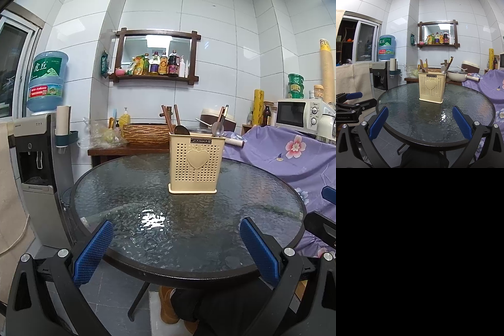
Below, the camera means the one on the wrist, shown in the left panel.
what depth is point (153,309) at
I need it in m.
Estimated at 0.566 m.
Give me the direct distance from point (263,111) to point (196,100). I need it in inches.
Roughly 24.0 in.
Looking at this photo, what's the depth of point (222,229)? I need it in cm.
It's roughly 27.9 cm from the lens.
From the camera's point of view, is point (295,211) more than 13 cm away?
yes
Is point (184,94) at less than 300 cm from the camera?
yes
